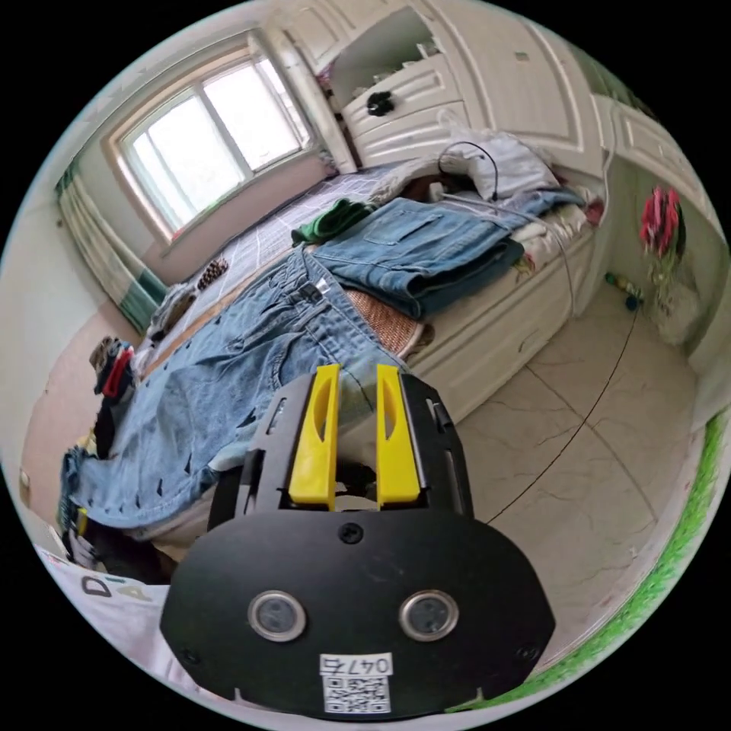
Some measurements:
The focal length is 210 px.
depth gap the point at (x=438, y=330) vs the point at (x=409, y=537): 0.288 meters
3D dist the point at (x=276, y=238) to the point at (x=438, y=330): 1.248 meters
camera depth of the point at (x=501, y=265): 0.335 meters
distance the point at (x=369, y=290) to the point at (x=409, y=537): 0.399 meters
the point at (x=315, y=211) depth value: 1.162 meters
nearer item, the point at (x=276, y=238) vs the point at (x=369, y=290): The point at (x=369, y=290)
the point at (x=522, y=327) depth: 0.516 meters
